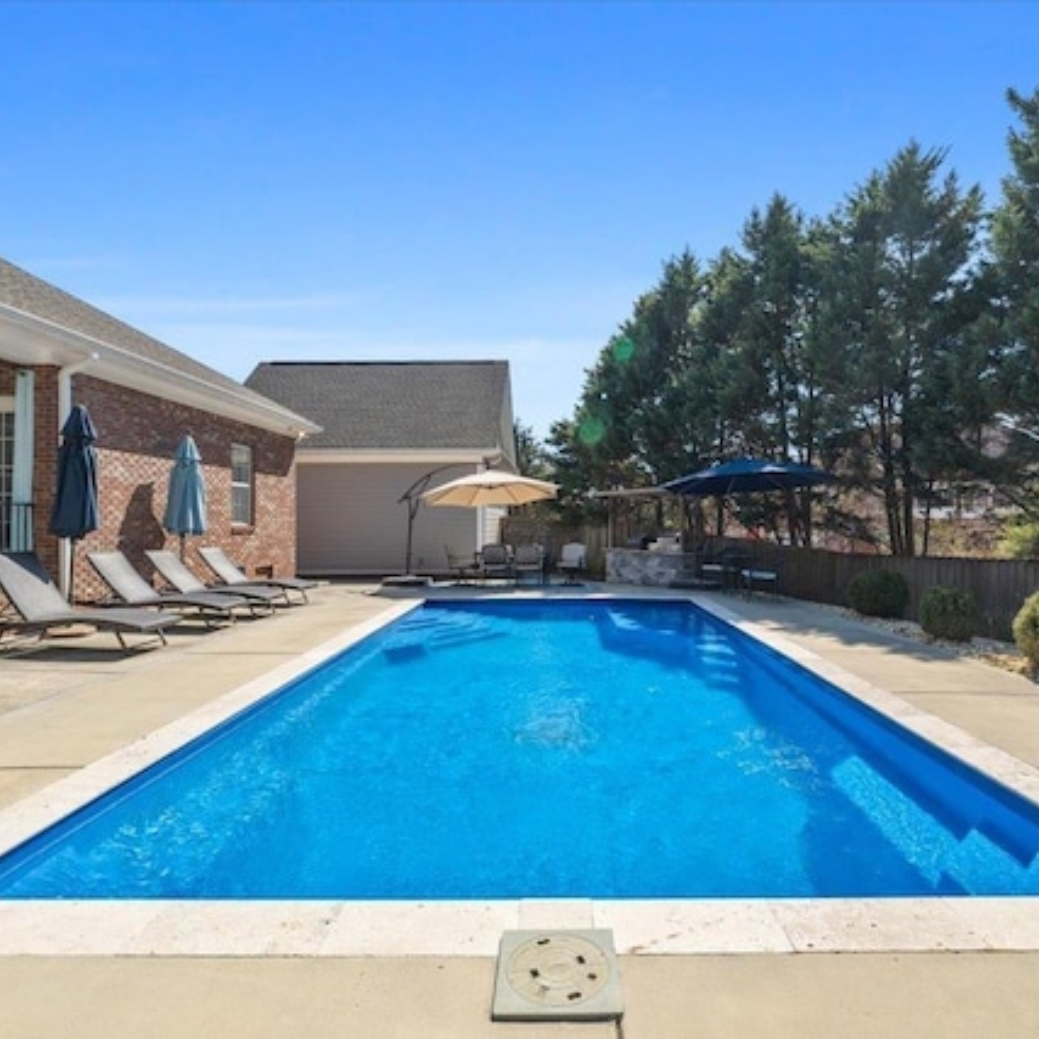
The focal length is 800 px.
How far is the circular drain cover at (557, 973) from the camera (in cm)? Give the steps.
Opposite edges: (501, 969), (611, 969)
Real size ≈ 38.3 cm
Size in pixels = 611 − 501 = 110 px
Depth = focal length × real size ÷ size in pixels = 800 × 38.3 ÷ 110 = 278.5 cm
